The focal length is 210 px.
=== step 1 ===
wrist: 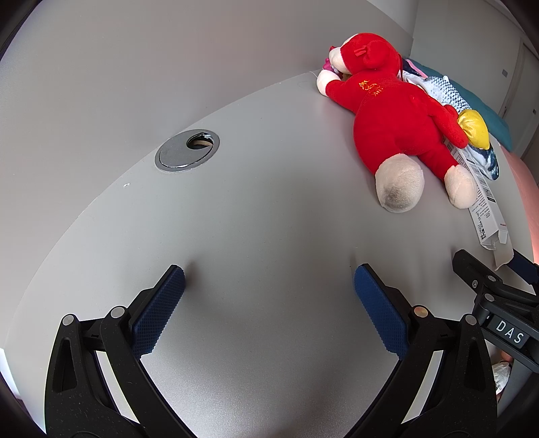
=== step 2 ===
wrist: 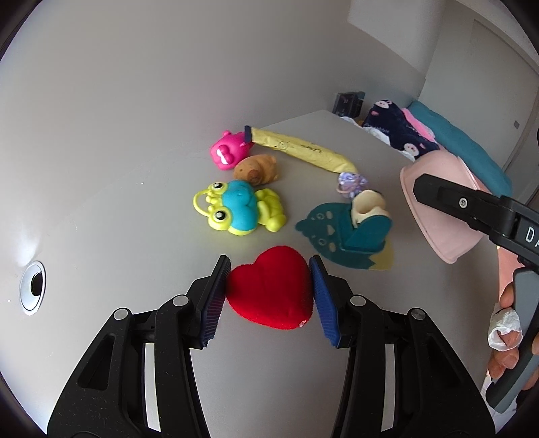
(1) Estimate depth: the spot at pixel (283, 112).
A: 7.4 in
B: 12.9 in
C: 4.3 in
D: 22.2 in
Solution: B
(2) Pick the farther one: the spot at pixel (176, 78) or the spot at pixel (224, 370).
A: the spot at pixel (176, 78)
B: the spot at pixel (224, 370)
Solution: A
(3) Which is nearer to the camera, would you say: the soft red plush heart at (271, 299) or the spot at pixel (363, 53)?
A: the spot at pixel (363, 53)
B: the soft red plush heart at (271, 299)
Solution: B
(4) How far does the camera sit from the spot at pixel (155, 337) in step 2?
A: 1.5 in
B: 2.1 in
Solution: B
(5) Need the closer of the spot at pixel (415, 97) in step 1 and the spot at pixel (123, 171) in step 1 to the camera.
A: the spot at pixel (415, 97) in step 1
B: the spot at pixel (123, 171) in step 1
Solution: A
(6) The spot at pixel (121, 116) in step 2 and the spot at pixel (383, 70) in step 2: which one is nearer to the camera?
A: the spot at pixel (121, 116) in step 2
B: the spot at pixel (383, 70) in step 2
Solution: A
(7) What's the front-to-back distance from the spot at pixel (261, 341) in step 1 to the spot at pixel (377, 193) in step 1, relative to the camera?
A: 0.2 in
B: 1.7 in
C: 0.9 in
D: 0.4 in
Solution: B
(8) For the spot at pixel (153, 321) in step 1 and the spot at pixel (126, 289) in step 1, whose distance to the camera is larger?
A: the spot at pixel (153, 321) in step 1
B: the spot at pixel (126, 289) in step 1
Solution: B
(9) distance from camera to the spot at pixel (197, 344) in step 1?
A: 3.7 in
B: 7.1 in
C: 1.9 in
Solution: A
